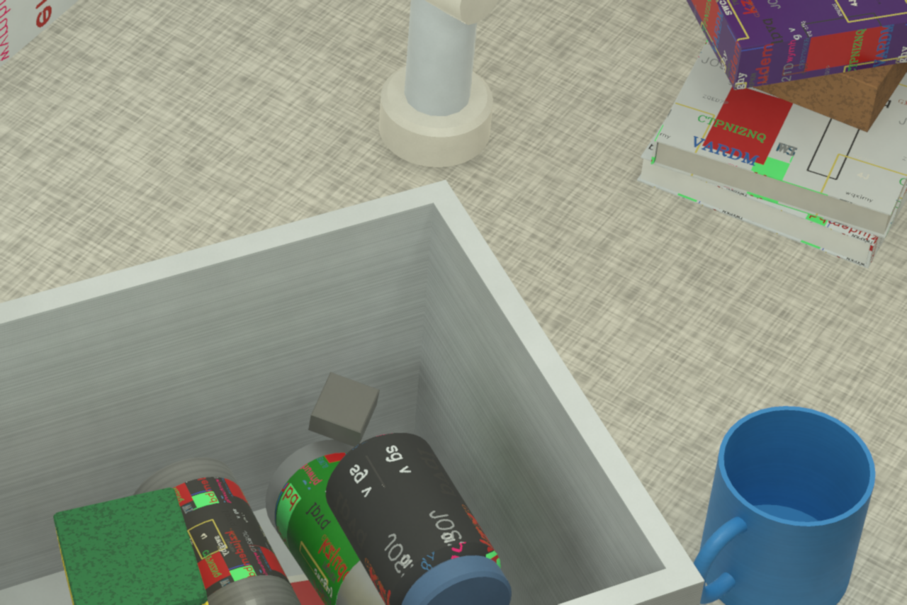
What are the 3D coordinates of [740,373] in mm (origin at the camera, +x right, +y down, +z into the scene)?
(178, 44, 1858)

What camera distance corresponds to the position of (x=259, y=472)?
1730mm

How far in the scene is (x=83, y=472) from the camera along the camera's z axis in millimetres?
1661

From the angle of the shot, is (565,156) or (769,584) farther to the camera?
(565,156)

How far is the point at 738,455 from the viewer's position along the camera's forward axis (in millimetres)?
1733

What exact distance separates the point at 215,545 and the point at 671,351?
398 mm

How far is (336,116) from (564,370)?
1.607ft

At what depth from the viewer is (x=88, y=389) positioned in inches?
63.57

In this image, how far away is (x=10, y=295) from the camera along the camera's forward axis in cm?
186.4

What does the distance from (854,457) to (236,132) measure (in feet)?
1.633

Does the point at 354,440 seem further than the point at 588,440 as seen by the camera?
Yes

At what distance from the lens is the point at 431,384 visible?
1.716 m

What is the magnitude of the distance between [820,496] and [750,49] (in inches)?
11.93

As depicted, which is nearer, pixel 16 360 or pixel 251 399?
pixel 16 360

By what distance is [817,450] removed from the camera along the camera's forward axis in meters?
1.738

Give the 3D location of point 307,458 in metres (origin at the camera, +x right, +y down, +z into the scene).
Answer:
(-0.080, 0.085, 1.648)

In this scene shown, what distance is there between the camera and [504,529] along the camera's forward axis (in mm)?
1668

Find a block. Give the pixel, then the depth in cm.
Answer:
[344,409], 165.5 cm
